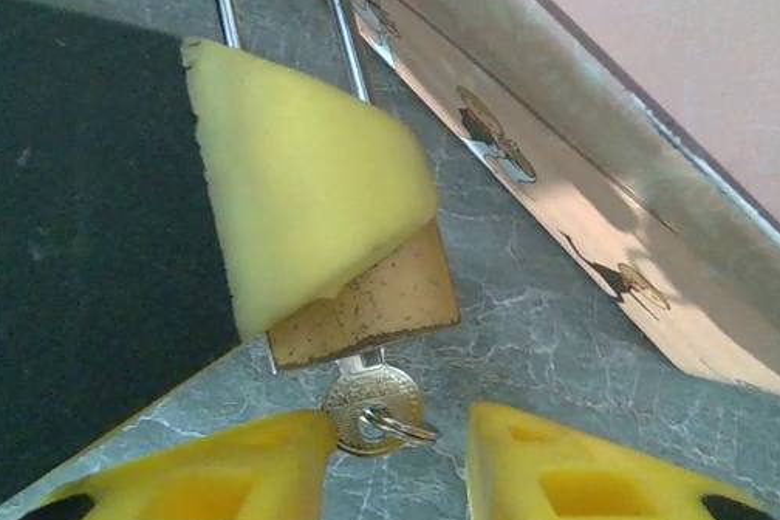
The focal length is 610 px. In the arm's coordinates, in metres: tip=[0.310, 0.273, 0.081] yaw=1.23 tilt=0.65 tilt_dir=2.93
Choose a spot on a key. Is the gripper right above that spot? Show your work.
Key: at (372, 404)
Spot straight below the gripper: (395, 430)
Gap right in the picture ≈ -0.004 m
Gap up in the picture ≈ 0.004 m
Picture right, in the arm's axes = (cos(yaw), sin(yaw)) = (cos(1.23), sin(1.23)) = (0.334, 0.942)
Picture up, in the arm's axes = (-sin(yaw), cos(yaw)) = (-0.942, 0.334)
Move = gap right × picture right + gap up × picture up = -0.004 × (0.334, 0.942) + 0.004 × (-0.942, 0.334) = (-0.005, -0.002) m
New position = tip + move = (0.310, 0.273) + (-0.005, -0.002) = (0.305, 0.271) m
Length of the move = √((-0.005)² + (-0.002)²) = 0.005 m
Lined up (within 0.02 m)? 0.005 < 0.02, so yes
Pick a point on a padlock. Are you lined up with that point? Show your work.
Padlock: at (384, 299)
Spot straight below the gripper: (395, 430)
Gap right in the picture ≈ -0.002 m
Gap up in the picture ≈ 0.020 m
Picture right, in the arm's axes = (cos(yaw), sin(yaw)) = (cos(1.23), sin(1.23)) = (0.334, 0.942)
Picture up, in the arm's axes = (-sin(yaw), cos(yaw)) = (-0.942, 0.334)
Move = gap right × picture right + gap up × picture up = -0.002 × (0.334, 0.942) + 0.020 × (-0.942, 0.334) = (-0.020, 0.005) m
New position = tip + move = (0.310, 0.273) + (-0.020, 0.005) = (0.290, 0.278) m
Length of the move = √((-0.020)² + 0.005²) = 0.021 m
Lined up (within 0.02 m)? 0.021 ≥ 0.02, so no
